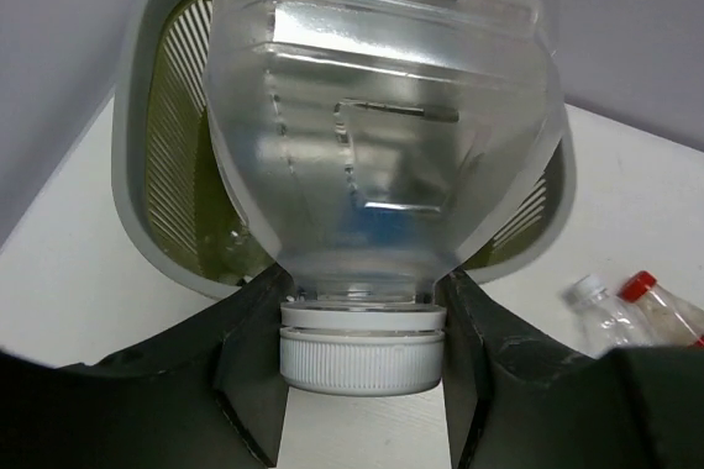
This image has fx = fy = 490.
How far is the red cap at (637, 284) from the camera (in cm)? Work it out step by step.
Real span ≈ 4.2 cm
Endpoints: (622, 299), (650, 274)
Span in the image = sqrt((650 - 622)^2 + (299 - 274)^2) = 38 px
Distance = focal length * real span / span in the image = 490 * 4.2 / 38 = 54.2 cm
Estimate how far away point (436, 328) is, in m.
0.12
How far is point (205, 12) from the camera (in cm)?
32.6
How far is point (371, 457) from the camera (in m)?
0.48
